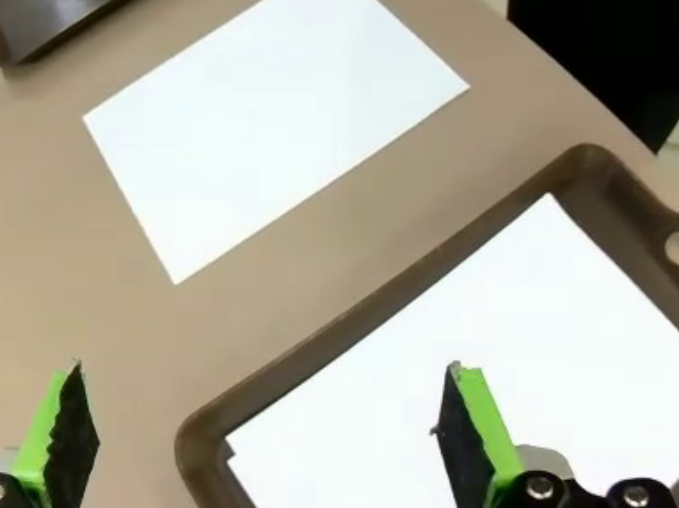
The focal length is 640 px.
- the white sheet @ (249, 121) length: 29.3 cm.
- farther from viewpoint the tray @ (589, 180) vs the white sheet @ (249, 121): The white sheet.
